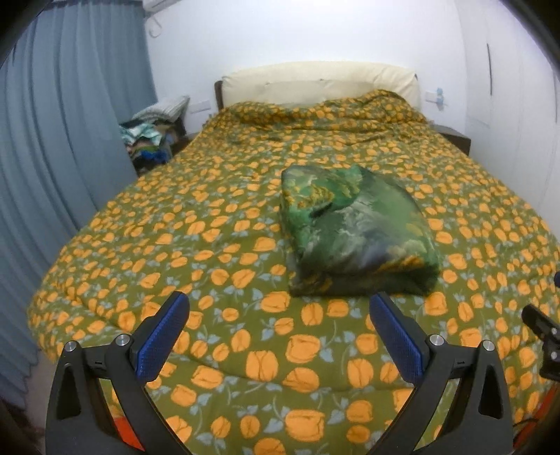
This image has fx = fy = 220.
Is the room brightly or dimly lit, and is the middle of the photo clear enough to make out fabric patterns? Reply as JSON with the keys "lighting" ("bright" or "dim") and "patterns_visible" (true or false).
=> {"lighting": "bright", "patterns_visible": true}
What depth does the camera see pixel <282, 289> at? [inches]
=> 14.7 inches
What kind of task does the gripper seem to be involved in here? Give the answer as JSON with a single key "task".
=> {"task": "handling or folding cloth on a bed"}
Could you check which is nearer to the camera, pixel <439, 172> or pixel <267, 330>?
=> pixel <267, 330>
which is deeper pixel <92, 192> or the bedspread at <210, 245>
=> pixel <92, 192>
Find the depth of the folded garment at <357, 231>. [inches]
=> 12.2 inches
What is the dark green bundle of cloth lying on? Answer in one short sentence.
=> It is lying on a bed with a floral cover.
